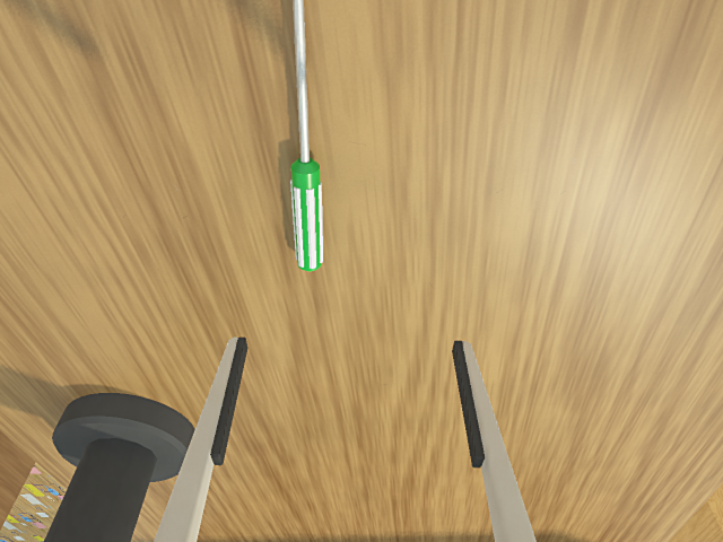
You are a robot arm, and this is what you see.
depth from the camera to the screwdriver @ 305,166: 192mm.
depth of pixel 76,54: 174mm.
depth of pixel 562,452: 365mm.
